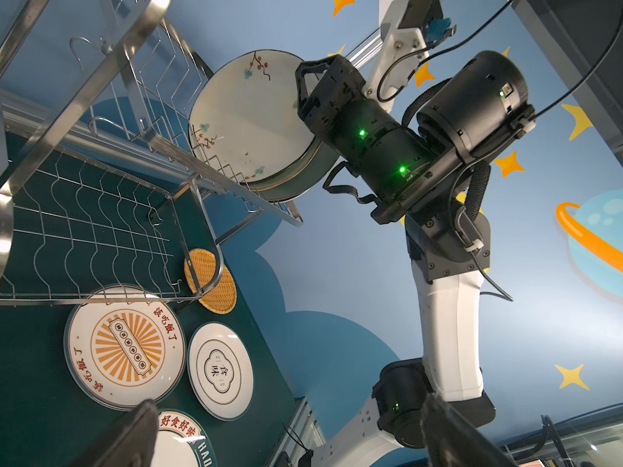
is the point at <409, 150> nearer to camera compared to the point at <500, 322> Yes.
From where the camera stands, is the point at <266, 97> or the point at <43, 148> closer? The point at <43, 148>.
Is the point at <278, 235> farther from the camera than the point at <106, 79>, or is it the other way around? The point at <278, 235>.
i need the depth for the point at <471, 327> 30.9 cm.
